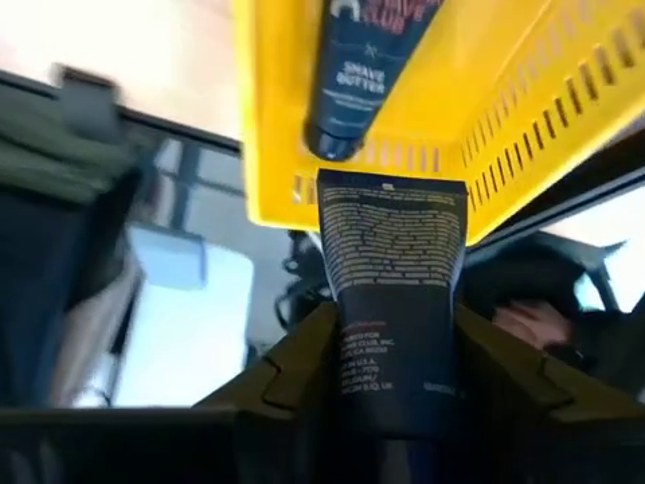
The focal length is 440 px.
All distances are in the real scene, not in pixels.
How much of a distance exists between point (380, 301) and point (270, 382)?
0.028 m

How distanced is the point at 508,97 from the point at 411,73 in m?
0.043

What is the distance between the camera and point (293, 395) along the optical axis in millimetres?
62

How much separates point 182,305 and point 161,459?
1671mm

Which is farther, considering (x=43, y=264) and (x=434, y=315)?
(x=43, y=264)

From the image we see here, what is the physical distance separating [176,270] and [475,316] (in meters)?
0.611

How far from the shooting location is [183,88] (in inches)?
8.43

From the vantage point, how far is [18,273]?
0.572 metres

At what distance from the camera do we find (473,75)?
19.1 centimetres

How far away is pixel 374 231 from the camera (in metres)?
0.091

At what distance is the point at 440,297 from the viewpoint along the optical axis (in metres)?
0.085

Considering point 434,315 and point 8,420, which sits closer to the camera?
point 8,420

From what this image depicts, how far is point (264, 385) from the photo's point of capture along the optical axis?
0.066 meters

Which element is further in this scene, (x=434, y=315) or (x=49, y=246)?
(x=49, y=246)

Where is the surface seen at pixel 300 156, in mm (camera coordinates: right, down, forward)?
(-10, -40, 211)

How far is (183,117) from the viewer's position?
0.775 feet

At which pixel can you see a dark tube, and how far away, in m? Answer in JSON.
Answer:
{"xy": [389, 270], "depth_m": 0.087}

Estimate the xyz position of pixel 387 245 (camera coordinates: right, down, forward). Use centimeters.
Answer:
(1.3, 0.1, 9.0)
